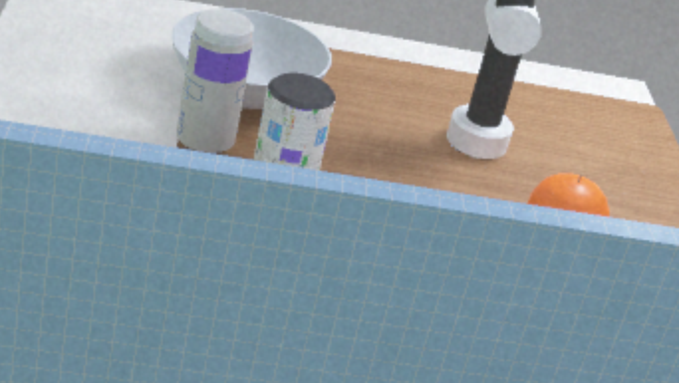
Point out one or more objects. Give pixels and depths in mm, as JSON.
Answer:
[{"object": "jar", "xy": [215, 80], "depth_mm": 1224}, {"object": "can", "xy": [294, 122], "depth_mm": 1163}]

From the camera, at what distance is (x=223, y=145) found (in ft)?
4.18

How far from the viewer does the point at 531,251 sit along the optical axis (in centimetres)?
77.7

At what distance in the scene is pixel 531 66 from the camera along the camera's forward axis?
5.284ft

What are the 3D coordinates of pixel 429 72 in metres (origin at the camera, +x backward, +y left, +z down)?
(-1.536, -0.113, -0.149)

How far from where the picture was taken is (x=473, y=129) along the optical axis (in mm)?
1363

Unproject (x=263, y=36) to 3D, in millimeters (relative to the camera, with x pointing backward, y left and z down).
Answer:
(-1452, 90, -183)

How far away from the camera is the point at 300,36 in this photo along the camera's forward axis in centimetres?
143.9

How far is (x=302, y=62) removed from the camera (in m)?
1.43

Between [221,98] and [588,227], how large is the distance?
1.808 ft

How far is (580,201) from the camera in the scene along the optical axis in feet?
3.96

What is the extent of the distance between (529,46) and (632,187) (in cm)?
21.8

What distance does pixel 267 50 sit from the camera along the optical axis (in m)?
1.45
